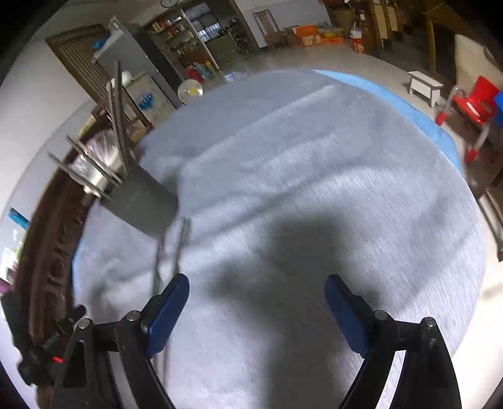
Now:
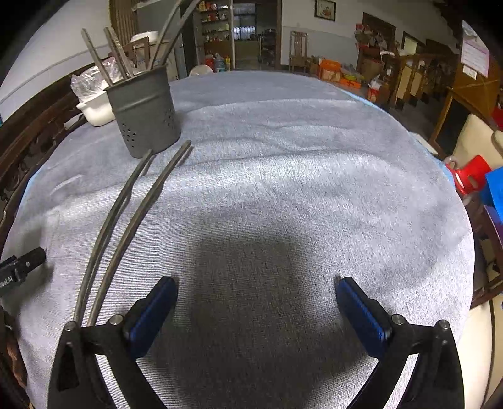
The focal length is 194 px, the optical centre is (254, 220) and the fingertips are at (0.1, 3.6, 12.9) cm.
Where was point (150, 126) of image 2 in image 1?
[149, 214]
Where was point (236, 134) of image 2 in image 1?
[222, 191]
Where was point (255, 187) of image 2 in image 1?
[245, 254]
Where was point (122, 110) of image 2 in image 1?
[121, 212]
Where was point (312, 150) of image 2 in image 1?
[290, 189]
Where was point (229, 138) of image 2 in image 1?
[216, 198]
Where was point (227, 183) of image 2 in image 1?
[223, 256]
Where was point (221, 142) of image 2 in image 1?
[211, 207]
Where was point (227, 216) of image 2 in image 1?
[229, 286]
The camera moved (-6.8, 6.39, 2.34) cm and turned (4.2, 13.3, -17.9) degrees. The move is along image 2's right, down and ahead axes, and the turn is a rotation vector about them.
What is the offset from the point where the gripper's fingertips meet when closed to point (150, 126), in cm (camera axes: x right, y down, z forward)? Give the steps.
In image 1: (149, 214)
Lens distortion: too large to triangulate
Estimated depth ~ 16.1 cm
Right of the camera ~ -10.8 cm
Down from the camera ~ -9.8 cm
Offset = (right, down, depth) - fingertips = (-10.8, -9.8, 16.1) - (0.1, 3.6, 12.9) = (-10.9, -13.4, 3.2) cm
Would the fingertips close on that exact spot? no
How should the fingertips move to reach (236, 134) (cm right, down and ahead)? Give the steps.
In image 1: (222, 191)
Lens distortion: too large to triangulate
Estimated depth ~ 22.3 cm
Right of the camera ~ -2.3 cm
Down from the camera ~ -10.7 cm
Offset = (right, down, depth) - fingertips = (-2.3, -10.7, 22.3) - (0.1, 3.6, 12.9) = (-2.4, -14.3, 9.4) cm
Would the fingertips close on that exact spot? no
